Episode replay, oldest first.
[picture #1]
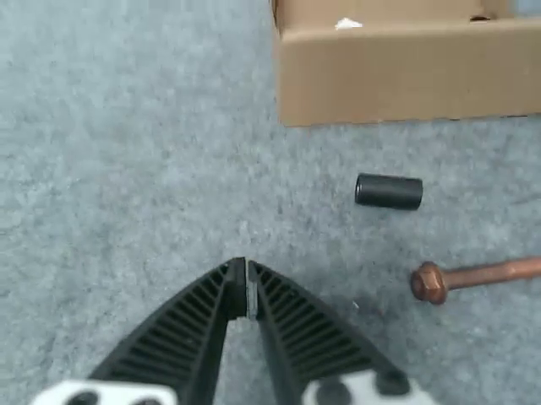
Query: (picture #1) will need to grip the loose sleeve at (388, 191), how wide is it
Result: That'd be about 1.8 centimetres.
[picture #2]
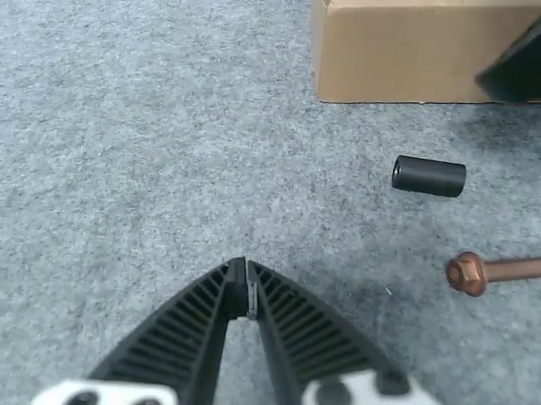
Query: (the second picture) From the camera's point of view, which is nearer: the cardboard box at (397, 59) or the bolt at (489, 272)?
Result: Going with the bolt.
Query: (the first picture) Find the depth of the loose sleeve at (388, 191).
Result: The loose sleeve at (388, 191) sits about 21.2 centimetres away.
